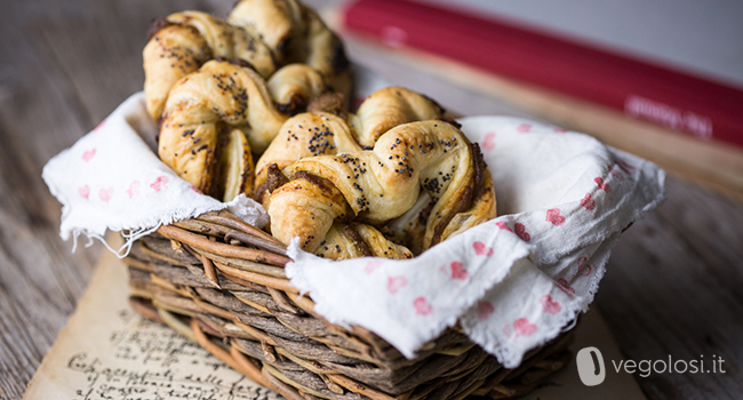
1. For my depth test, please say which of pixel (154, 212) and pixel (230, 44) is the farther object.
Pixel (230, 44).
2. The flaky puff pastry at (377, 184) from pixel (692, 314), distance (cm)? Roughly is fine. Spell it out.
Twenty-one centimetres.
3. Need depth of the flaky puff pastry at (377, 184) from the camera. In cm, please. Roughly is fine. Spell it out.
Thirty-eight centimetres.
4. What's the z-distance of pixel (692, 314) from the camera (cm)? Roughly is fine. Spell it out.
Forty-nine centimetres.
